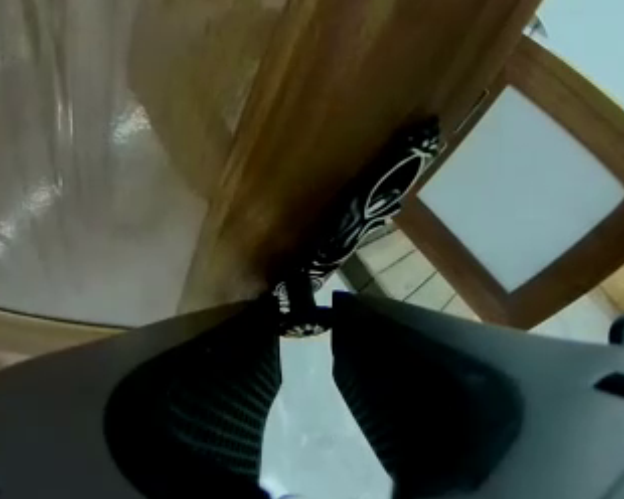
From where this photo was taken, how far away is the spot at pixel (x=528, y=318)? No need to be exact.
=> 35 cm.
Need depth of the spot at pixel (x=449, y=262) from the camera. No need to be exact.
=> 40 cm.
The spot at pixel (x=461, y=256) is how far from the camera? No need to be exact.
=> 38 cm.
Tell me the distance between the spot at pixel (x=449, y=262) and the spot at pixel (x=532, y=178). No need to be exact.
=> 15 cm.
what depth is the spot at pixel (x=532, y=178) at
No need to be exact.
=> 29 cm.
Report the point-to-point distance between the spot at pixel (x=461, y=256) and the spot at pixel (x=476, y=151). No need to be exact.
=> 14 cm.
